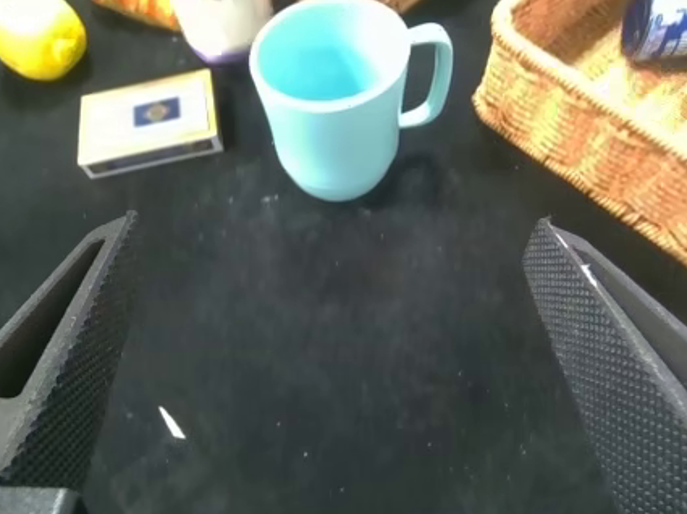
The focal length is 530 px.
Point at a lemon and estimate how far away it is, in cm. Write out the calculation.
Location: (33, 29)
Endpoints: (2, 62), (64, 0)
Size in pixels = √((64 − 2)² + (62 − 0)²) = 88 px
Actual size ≈ 6.5 cm
Depth = focal length × actual size ÷ size in pixels = 530 × 6.5 ÷ 88 = 39.1 cm
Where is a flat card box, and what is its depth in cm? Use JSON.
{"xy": [149, 122], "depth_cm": 36.2}
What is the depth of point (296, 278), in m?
0.314
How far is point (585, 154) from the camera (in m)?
0.296
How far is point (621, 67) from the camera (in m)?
0.348
